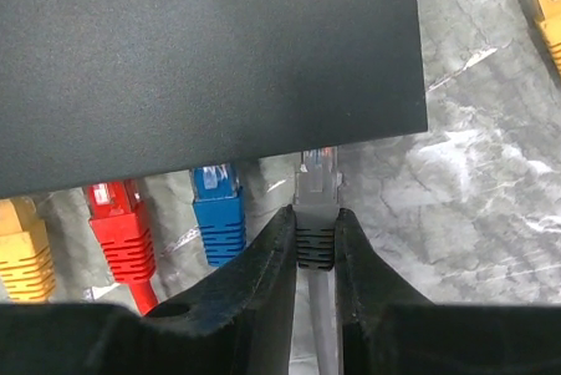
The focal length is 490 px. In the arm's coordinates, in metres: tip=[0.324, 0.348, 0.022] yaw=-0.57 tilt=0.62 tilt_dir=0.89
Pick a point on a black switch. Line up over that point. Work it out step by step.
Black switch: pixel (174, 13)
Where the gripper would land: (315, 220)
Gap right in the picture ≈ -0.032 m
Gap up in the picture ≈ 0.060 m
Picture right, in the arm's axes = (cos(yaw), sin(yaw)) = (cos(-0.57), sin(-0.57)) = (0.842, -0.540)
Picture up, in the arm's axes = (-sin(yaw), cos(yaw)) = (0.540, 0.842)
Move = gap right × picture right + gap up × picture up = -0.032 × (0.842, -0.540) + 0.060 × (0.540, 0.842) = (0.005, 0.068) m
New position = tip + move = (0.324, 0.348) + (0.005, 0.068) = (0.329, 0.416) m
Length of the move = √(0.005² + 0.068²) = 0.068 m
Lined up before the move (within 0.02 m)? 0.068 ≥ 0.02, so no
